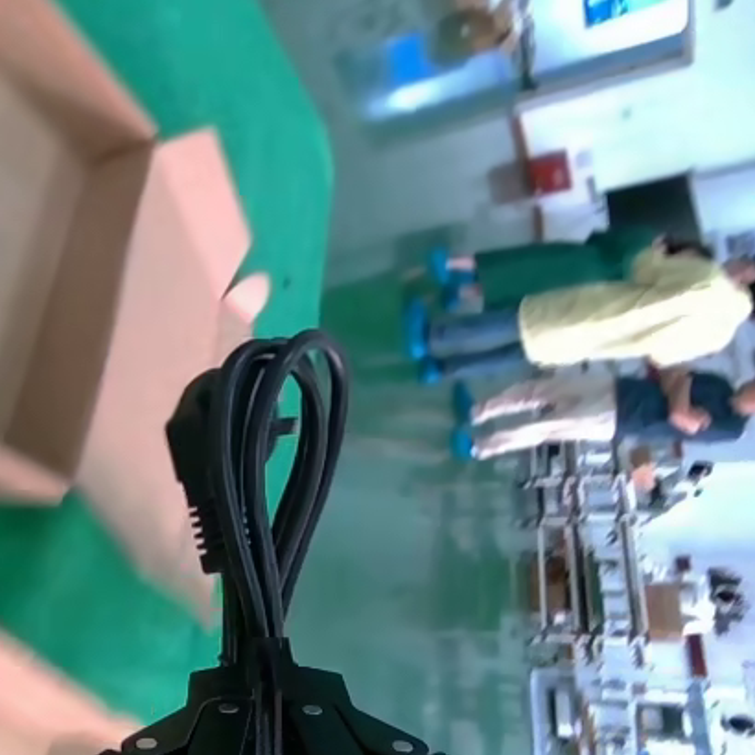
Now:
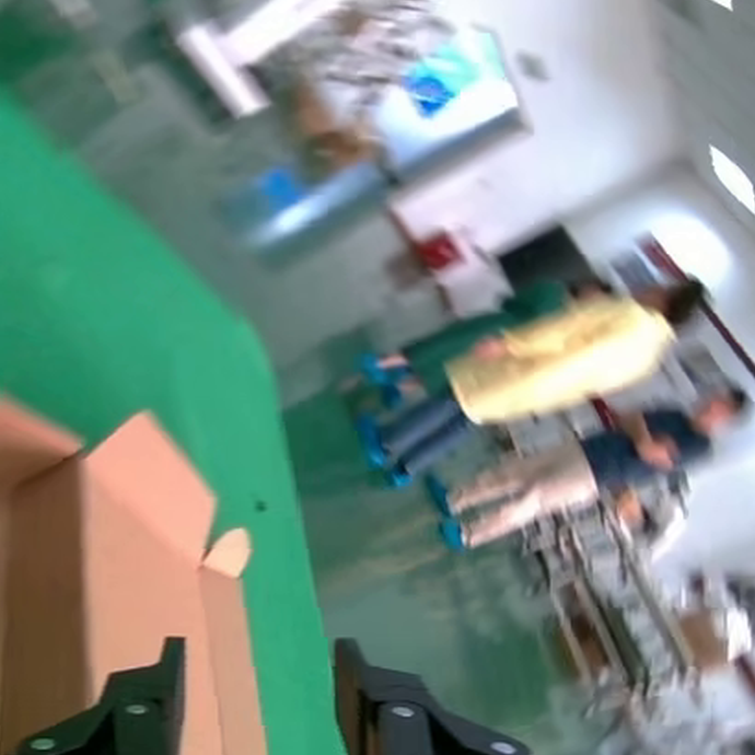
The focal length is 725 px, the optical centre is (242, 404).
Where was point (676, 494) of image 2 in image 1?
[695, 475]
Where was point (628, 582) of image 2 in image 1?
[616, 540]
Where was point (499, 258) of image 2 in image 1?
[608, 195]
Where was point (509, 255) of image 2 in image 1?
[618, 193]
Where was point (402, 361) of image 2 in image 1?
[471, 266]
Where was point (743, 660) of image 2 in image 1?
[696, 638]
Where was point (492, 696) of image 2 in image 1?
[450, 596]
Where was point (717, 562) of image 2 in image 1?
[708, 553]
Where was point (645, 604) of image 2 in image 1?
[624, 565]
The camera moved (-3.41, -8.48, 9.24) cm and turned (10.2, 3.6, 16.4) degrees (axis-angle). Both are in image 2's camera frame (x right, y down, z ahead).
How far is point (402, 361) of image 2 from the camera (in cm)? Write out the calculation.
In image 1: (471, 266)
Lens distortion: small
Corrected for the turn = (471, 266) rotated by (-10.2, -3.6, -16.4) degrees = (389, 346)
Parallax in y = 346 − 361 = -15 px
Pixels from centre = 346 − 404 = -58 px
Depth = (focal length × move down − pixels from centre × move ahead) / parallax = (725 × (-8.48) − (-58) × 9.24) / (-15) = (-6148 − (-535.92)) / (-15) = -5612.08 / (-15) = 374.1 cm
